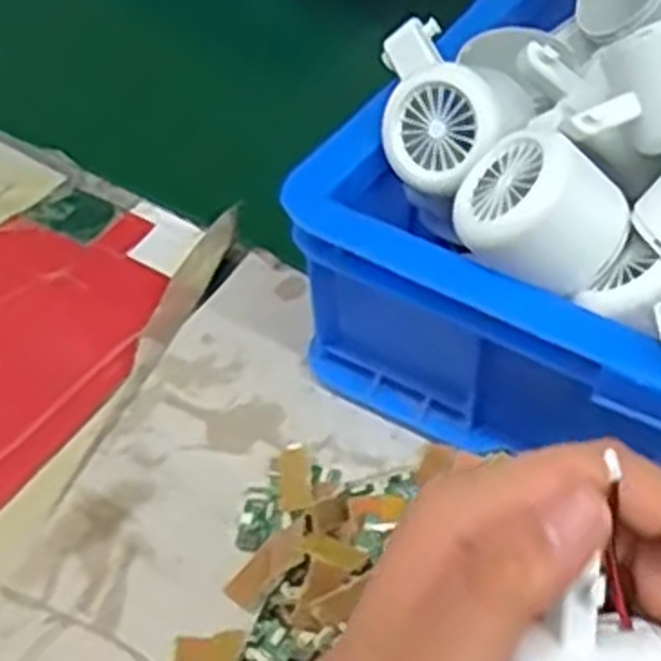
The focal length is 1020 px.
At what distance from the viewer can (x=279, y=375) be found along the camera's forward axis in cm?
51.4

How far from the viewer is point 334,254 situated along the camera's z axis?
425 mm

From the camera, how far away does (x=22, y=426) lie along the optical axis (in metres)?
0.500

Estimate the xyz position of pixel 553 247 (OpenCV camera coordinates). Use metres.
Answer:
(0.084, -0.031, 0.373)

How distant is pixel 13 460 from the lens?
48.9cm

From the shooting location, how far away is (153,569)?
17.88 inches

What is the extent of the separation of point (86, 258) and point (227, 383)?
0.119m

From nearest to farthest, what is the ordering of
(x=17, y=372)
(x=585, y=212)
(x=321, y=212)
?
(x=585, y=212), (x=321, y=212), (x=17, y=372)

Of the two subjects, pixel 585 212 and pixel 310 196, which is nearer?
pixel 585 212

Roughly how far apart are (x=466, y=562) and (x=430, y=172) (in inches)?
8.43

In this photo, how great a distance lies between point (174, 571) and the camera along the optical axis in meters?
0.453

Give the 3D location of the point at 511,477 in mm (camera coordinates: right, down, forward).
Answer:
(50, 40, 274)

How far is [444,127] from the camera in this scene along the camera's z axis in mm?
423

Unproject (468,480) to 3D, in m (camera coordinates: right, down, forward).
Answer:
(0.039, 0.042, 0.286)

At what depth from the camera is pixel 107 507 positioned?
469 millimetres

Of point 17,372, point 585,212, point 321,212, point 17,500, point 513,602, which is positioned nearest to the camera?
point 513,602

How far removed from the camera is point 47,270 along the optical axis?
0.561 m

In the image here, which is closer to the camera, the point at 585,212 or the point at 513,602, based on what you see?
the point at 513,602

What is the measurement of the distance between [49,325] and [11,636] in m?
0.164

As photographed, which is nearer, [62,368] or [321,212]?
[321,212]

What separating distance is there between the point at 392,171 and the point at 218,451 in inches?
6.08

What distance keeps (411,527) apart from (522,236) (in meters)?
0.133

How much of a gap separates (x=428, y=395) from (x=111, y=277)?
0.627ft
